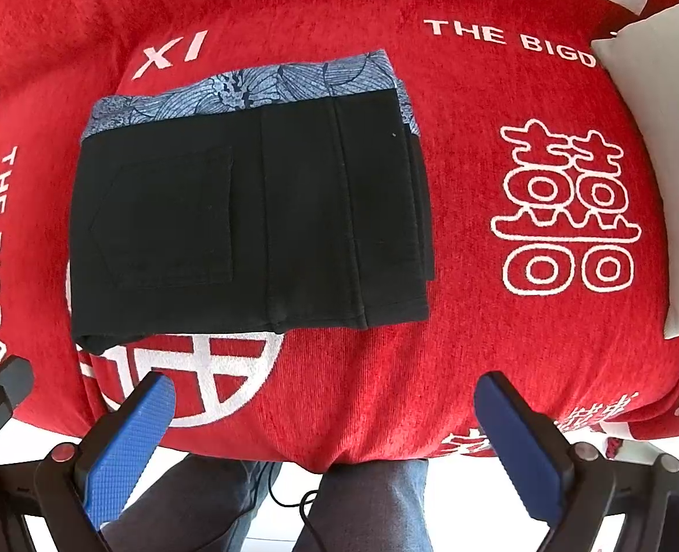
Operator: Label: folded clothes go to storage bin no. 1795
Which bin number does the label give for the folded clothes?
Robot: Bin no. 1795
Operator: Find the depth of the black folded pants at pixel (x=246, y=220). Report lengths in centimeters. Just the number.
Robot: 21.3
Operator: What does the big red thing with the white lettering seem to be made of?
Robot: It seems to be made of soft, plush fabric with white embroidery.
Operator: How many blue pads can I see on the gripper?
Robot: Two
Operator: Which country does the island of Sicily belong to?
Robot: Sicily belongs to Italy.
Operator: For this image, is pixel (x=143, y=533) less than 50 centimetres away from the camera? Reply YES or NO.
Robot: YES
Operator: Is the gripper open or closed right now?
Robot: Open
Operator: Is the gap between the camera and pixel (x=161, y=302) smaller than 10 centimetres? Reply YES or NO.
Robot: NO
